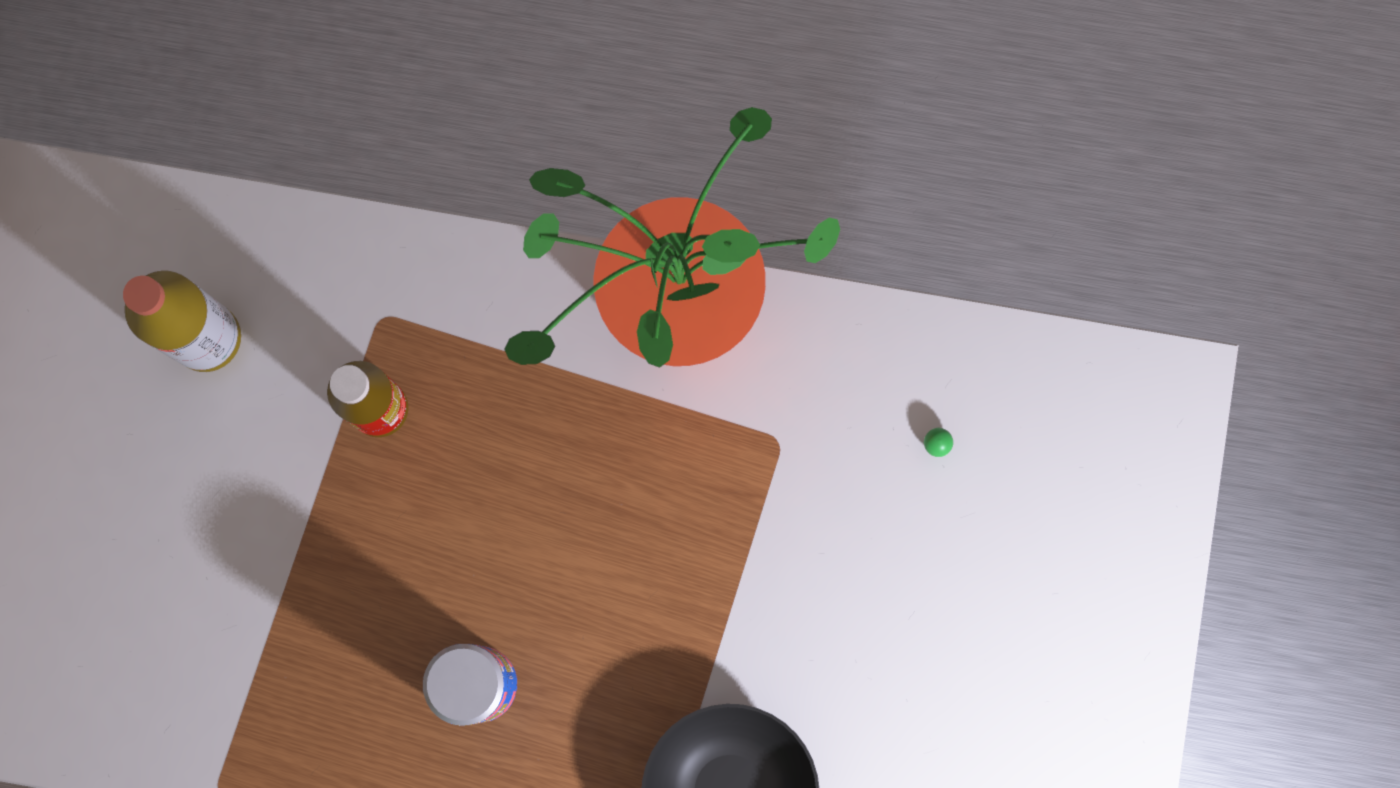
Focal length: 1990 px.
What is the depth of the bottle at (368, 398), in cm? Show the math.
True span ≈ 4.9 cm
Opposite edges: (348, 421), (387, 377)
Apparent span = √((387 − 348)² + (421 − 377)²) = 59 px
Depth = focal length × true span ÷ apparent span = 1990 × 4.9 ÷ 59 = 165.3 cm
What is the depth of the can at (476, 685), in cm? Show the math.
True span ≈ 8.1 cm
Opposite edges: (423, 685), (516, 685)
Apparent span = 516 − 423 = 93 px
Depth = focal length × true span ÷ apparent span = 1990 × 8.1 ÷ 93 = 173.3 cm
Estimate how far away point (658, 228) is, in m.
1.670
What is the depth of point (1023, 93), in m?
2.592
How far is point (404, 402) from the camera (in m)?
1.758
